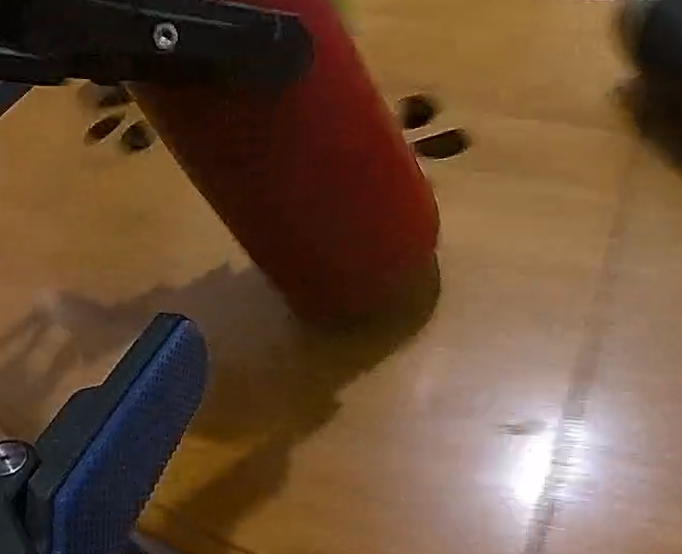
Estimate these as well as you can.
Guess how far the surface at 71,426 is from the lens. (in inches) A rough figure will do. 4 in
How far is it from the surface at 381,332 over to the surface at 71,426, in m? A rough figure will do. 0.13 m
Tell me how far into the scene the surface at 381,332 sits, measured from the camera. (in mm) 209 mm
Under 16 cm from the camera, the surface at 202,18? Yep
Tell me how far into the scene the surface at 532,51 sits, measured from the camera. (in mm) 297 mm
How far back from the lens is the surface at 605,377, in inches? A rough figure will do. 7 in
